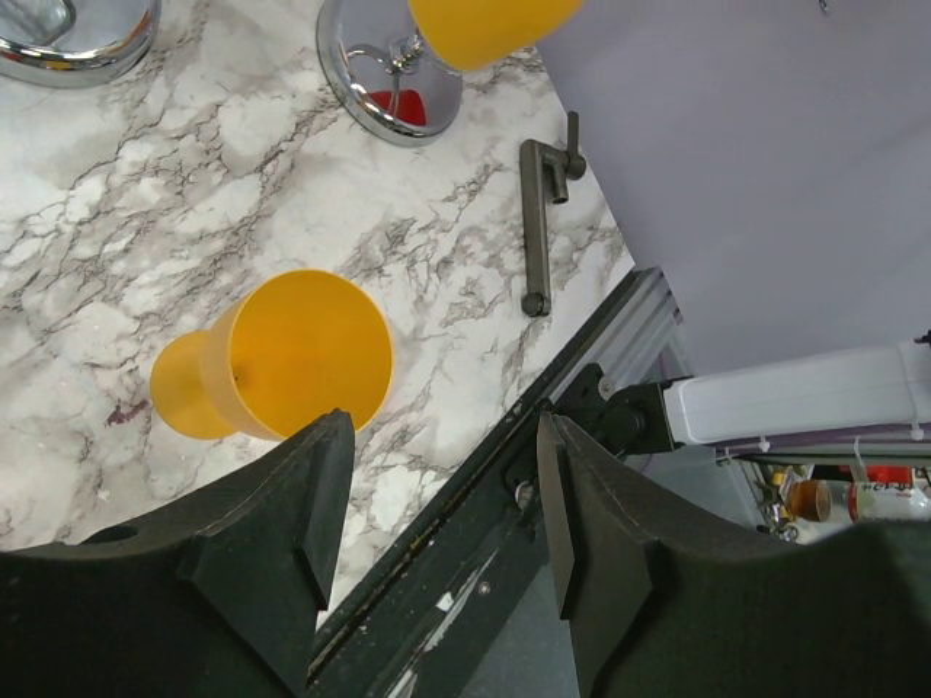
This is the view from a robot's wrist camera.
How far away from the fingertips is the orange cup?

Approx. 20.4 centimeters

